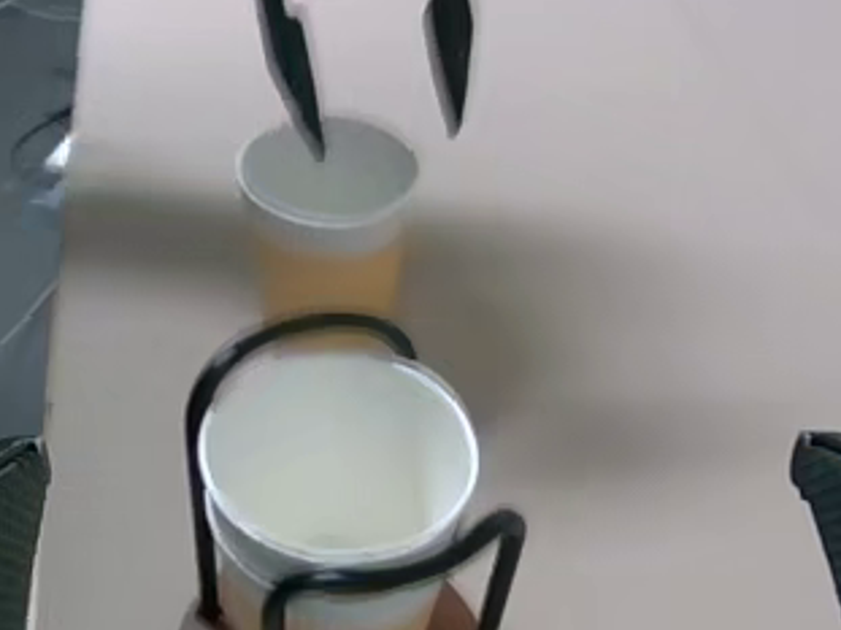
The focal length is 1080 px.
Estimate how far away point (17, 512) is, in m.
0.095
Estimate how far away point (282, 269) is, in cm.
40.3
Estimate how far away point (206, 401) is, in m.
0.285
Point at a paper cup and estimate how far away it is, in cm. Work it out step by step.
Pixel: (344, 236)
Endpoints: (253, 220), (402, 216)
Size in pixels = √((402 − 253)² + (220 − 216)²) = 149 px
True size ≈ 5.4 cm
Depth = focal length × true size / size in pixels = 1080 × 5.4 / 149 = 39.1 cm
